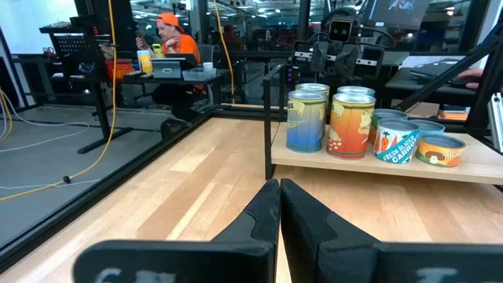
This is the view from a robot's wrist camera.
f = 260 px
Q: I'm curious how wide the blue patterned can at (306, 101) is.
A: approx. 6.2 centimeters
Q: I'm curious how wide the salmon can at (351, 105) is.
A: approx. 6.4 centimeters
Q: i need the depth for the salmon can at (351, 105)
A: approx. 40.4 centimeters
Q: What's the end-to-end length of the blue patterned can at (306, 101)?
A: approx. 10.6 centimeters
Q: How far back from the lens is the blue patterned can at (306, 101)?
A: approx. 42.1 centimeters
